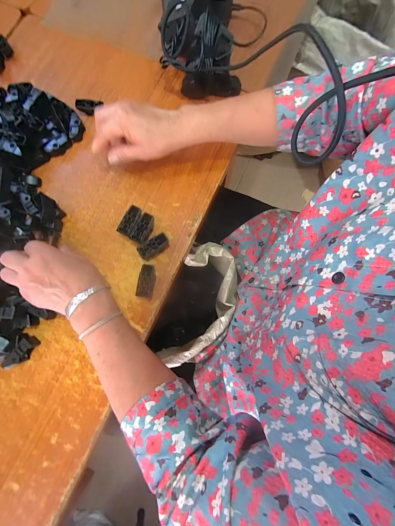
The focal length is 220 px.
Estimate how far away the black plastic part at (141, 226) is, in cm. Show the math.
Edges: (152, 215), (134, 242)
True size ≈ 5.2 cm
Size in the image = √((152 - 134)² + (242 - 215)²) = 32 px
Depth = focal length × true size / size in the image = 220 × 5.2 / 32 = 35.8 cm
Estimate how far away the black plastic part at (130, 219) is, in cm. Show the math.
Edges: (137, 207), (121, 234)
True size ≈ 5.2 cm
Size in the image = √((137 - 121)² + (234 - 207)²) = 31 px
Depth = focal length × true size / size in the image = 220 × 5.2 / 31 = 36.9 cm
